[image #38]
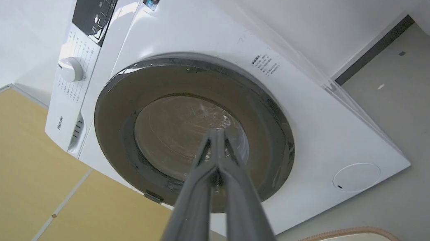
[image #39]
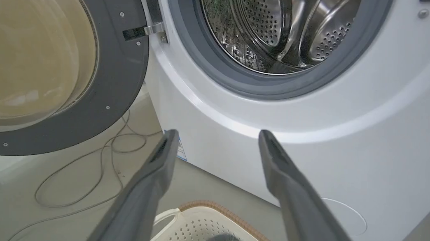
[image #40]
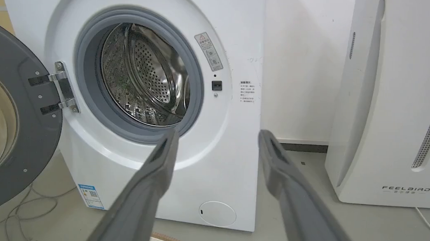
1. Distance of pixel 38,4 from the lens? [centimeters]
44.1
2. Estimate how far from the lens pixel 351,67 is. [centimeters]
61.8
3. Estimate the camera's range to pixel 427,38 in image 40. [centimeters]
44.0
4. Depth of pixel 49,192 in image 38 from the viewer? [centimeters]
96.9
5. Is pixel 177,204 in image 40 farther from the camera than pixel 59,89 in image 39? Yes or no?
yes
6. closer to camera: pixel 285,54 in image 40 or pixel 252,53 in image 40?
pixel 252,53 in image 40
